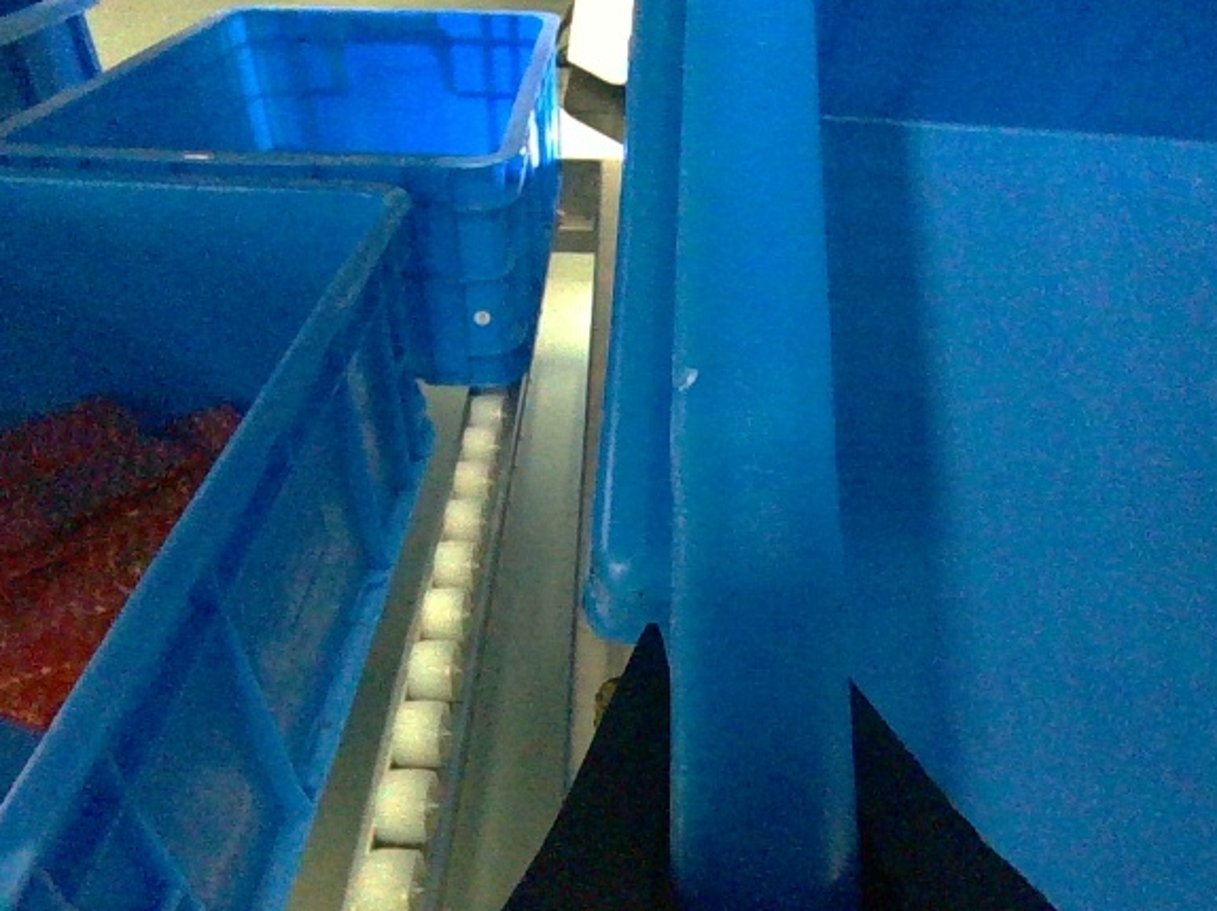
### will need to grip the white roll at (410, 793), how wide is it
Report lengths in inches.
Around 1.0 inches.

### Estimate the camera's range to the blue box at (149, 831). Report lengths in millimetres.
Around 230 millimetres.

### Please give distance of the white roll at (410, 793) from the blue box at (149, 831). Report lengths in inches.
Around 6.0 inches.

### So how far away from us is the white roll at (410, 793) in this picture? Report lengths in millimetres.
Around 373 millimetres.

